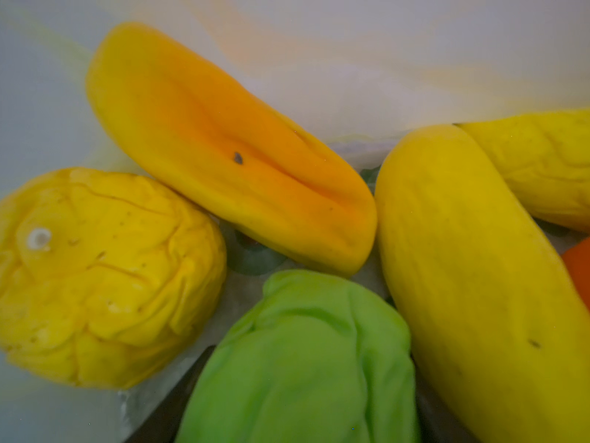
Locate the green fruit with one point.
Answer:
[307, 345]

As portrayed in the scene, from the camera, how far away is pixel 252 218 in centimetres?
8.8

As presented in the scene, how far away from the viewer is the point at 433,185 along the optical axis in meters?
0.09

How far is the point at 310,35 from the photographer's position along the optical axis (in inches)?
7.68

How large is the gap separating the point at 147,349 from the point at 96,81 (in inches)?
3.34

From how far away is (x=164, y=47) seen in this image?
0.09 meters

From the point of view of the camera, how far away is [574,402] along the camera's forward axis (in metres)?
0.06

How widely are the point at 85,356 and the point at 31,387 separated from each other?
79mm

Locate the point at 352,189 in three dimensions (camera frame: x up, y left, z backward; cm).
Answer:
(1.2, -2.3, -9.7)

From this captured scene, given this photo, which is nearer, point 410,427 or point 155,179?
point 410,427

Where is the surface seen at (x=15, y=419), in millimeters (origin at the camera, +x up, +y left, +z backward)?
(-76, 116, -107)

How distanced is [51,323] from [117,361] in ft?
0.06

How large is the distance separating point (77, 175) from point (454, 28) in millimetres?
263

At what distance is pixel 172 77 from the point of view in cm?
8.9

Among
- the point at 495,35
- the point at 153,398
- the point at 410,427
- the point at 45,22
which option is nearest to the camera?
the point at 410,427

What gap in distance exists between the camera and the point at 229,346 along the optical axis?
0.07 m

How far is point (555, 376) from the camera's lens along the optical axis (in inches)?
2.50
